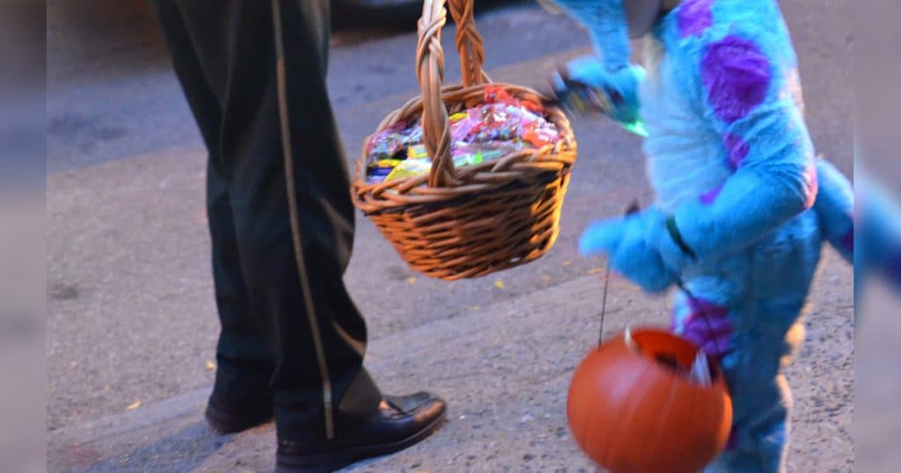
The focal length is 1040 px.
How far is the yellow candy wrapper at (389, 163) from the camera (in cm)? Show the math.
Edge pixels: (372, 163), (400, 163)
Actual size ≈ 6.4 cm
Size in pixels = 400 − 372 = 28 px
Depth = focal length × actual size ÷ size in pixels = 1040 × 6.4 ÷ 28 = 237.7 cm
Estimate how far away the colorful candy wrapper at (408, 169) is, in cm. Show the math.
Edge pixels: (387, 175), (431, 168)
Actual size ≈ 9.7 cm
Size in pixels = √((431 − 387)² + (175 − 168)²) = 45 px
Depth = focal length × actual size ÷ size in pixels = 1040 × 9.7 ÷ 45 = 224.2 cm
